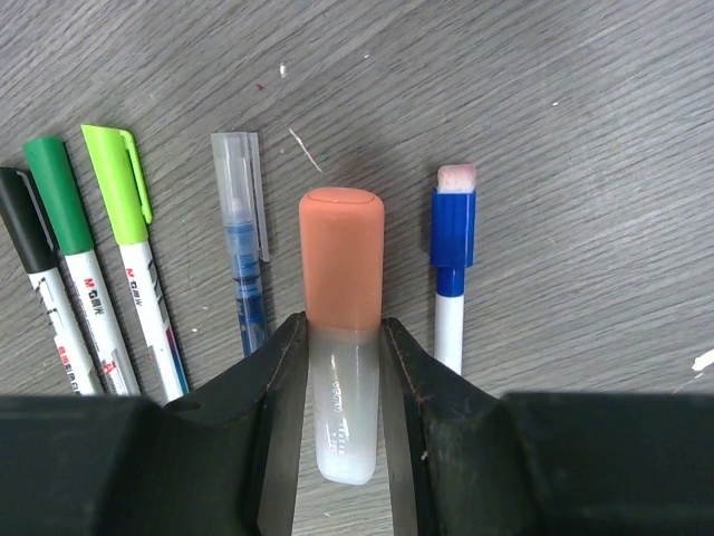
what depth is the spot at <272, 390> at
about 8.3 cm
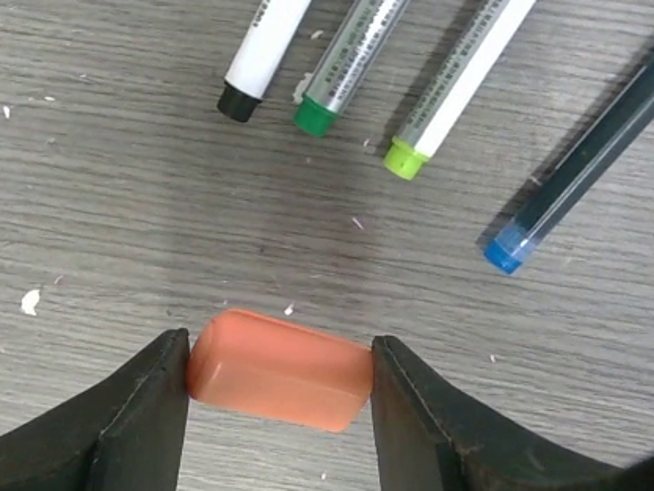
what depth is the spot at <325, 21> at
about 15.2 cm
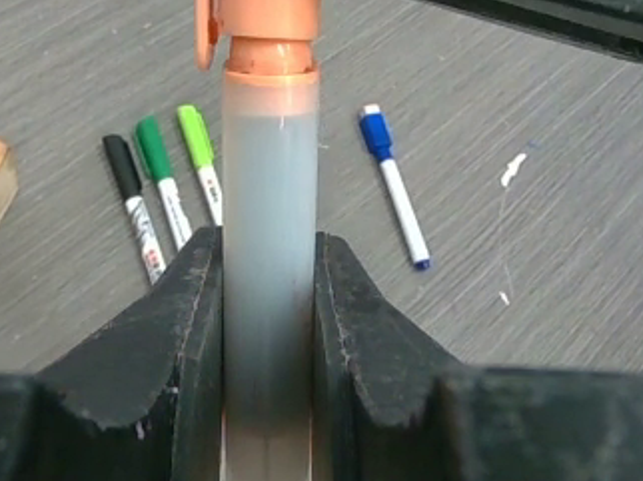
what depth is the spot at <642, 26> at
about 9.1 cm
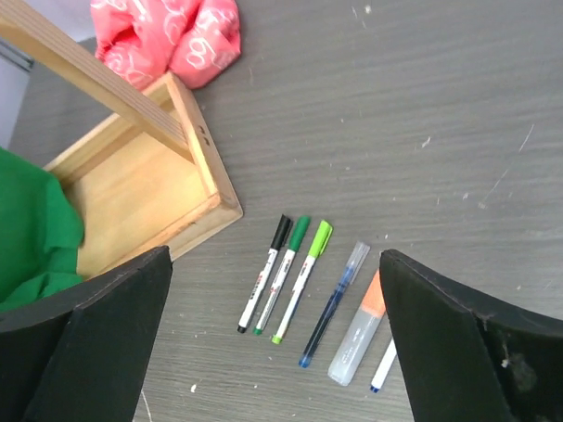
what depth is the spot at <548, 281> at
about 31.6 cm
